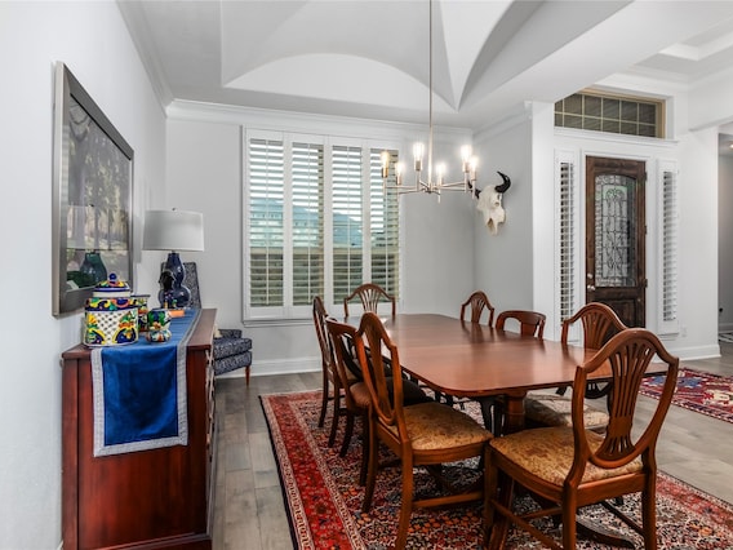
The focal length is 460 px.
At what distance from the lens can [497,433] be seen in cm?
215

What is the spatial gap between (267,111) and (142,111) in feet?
5.51

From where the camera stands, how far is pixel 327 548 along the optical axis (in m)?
1.96

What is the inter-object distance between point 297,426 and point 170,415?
1642 mm

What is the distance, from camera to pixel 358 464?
9.09 ft

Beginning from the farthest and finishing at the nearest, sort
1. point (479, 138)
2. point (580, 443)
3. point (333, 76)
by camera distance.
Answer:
1. point (479, 138)
2. point (333, 76)
3. point (580, 443)

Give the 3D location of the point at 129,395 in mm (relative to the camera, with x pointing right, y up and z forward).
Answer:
(-950, -484, 1853)

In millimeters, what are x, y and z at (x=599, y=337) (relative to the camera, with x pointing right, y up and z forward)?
(1352, -363, 2674)

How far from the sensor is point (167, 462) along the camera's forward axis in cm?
191

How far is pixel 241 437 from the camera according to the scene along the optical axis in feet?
10.7

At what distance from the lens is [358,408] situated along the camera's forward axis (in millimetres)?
2619

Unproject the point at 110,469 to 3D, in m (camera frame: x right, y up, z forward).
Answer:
(-1.02, -0.78, 1.85)

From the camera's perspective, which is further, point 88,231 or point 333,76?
point 333,76

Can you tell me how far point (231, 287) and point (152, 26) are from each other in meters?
2.55

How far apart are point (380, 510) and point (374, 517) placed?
62 millimetres

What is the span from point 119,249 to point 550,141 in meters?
4.18

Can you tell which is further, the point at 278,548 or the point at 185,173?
the point at 185,173

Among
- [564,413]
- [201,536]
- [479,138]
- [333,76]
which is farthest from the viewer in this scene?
[479,138]

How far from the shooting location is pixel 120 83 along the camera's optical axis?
2860 mm

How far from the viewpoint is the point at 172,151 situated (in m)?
4.78

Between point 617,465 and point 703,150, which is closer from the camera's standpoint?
point 617,465

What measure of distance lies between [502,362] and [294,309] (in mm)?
3281

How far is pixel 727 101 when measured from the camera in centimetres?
529
